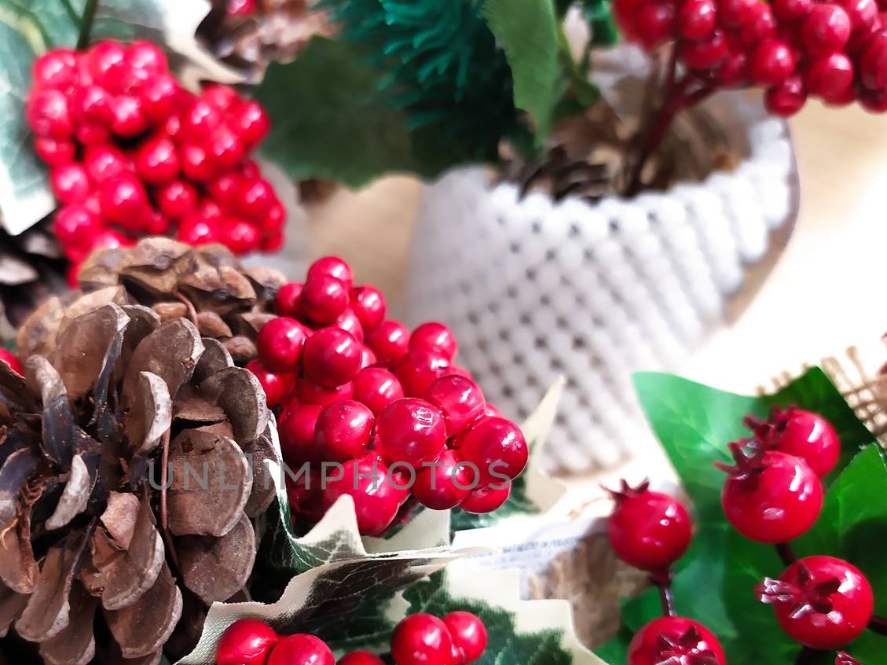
Measured from the camera, the farther of the large brown pine cone seen at (x=97, y=486) and the white crocheted pot seen at (x=599, y=283) is the white crocheted pot.
